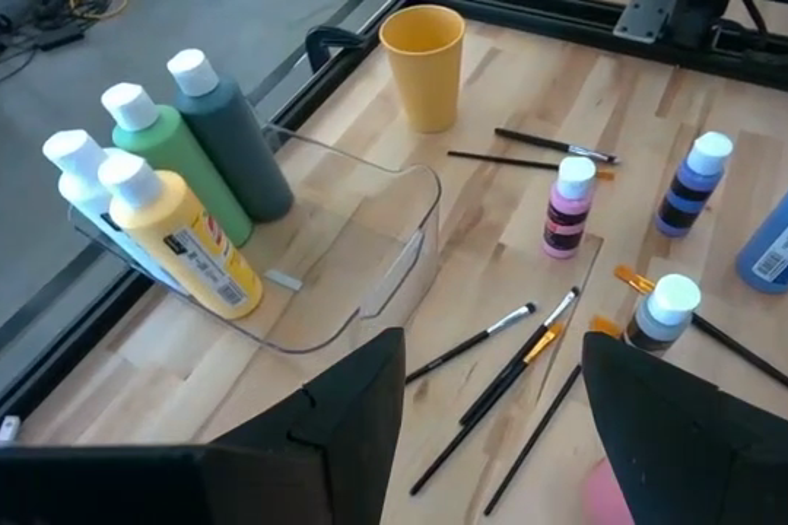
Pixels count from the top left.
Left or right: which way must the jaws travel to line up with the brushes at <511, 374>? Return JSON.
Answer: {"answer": "right"}
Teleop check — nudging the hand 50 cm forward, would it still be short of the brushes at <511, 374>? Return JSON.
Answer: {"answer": false}
